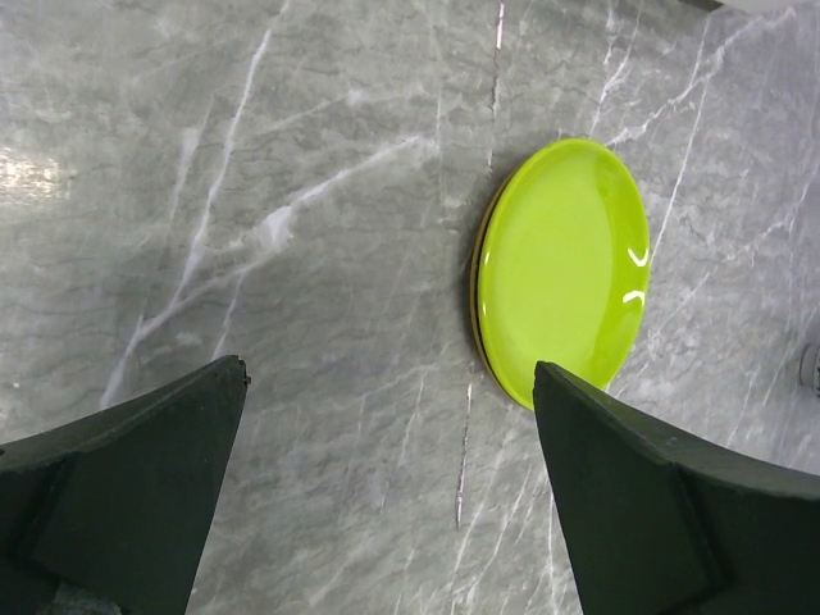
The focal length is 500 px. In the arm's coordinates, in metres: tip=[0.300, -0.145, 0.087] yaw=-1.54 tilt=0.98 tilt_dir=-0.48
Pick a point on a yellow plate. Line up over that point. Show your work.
Yellow plate: at (559, 281)
Spot straight below the gripper: (289, 341)
Offset right in the image ≈ 0.159 m
Offset up in the image ≈ 0.025 m
Image right, in the arm's axes = (cos(yaw), sin(yaw)) = (cos(-1.54), sin(-1.54)) = (0.031, -1.000)
Image up, in the arm's axes = (-sin(yaw), cos(yaw)) = (1.000, 0.031)
Move = offset right * image right + offset up * image up = 0.159 * (0.031, -1.000) + 0.025 * (1.000, 0.031) = (0.030, -0.158) m
New position = tip + move = (0.300, -0.145) + (0.030, -0.158) = (0.330, -0.303) m
Length of the move = sqrt(0.030^2 + (-0.158)^2) = 0.161 m
Lined up before the move (within 0.02 m)? 0.161 >= 0.02, so no
